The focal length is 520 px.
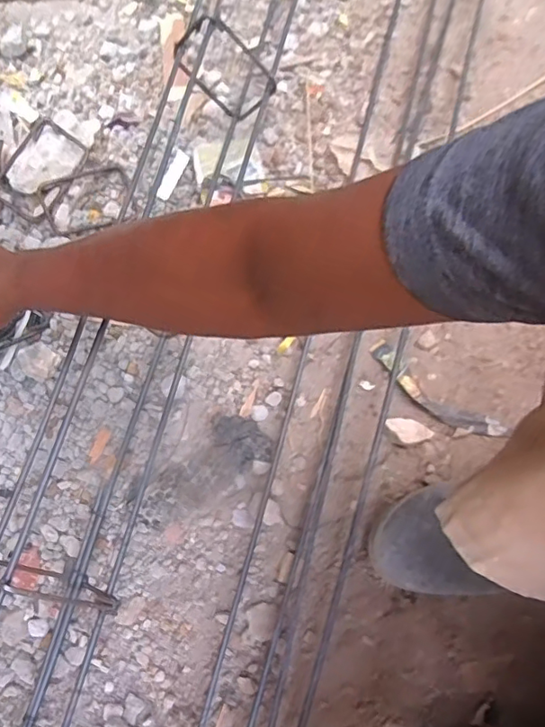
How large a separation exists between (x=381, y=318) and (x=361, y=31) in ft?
2.290

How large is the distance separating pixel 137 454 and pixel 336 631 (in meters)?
0.270

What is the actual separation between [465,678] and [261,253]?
465 mm

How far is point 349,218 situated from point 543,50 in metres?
0.727

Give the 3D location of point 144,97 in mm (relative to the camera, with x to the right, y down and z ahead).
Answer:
(-186, -339, 750)

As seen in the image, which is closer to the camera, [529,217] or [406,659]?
[529,217]

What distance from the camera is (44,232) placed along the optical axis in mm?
621

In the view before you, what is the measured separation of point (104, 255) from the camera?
36.1 centimetres

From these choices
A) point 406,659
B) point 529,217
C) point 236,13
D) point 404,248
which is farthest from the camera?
point 236,13

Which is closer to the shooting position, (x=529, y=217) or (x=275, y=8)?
(x=529, y=217)

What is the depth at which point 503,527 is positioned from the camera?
247 millimetres

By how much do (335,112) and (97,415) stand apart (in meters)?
0.501

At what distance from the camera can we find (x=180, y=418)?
21.91 inches

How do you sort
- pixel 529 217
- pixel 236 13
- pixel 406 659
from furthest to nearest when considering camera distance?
pixel 236 13 > pixel 406 659 > pixel 529 217

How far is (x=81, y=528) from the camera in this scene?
0.488 metres

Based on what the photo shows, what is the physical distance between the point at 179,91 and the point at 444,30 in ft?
1.174

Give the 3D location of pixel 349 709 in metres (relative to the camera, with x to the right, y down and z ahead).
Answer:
(0.070, 0.337, 0.479)

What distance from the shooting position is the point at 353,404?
2.024 feet

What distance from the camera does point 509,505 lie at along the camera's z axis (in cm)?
24.3

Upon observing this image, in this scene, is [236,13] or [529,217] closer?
[529,217]

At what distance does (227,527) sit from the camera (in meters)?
0.531

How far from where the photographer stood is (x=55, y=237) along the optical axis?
2.026 feet

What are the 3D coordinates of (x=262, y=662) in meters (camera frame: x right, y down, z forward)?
(-0.012, 0.298, 0.479)
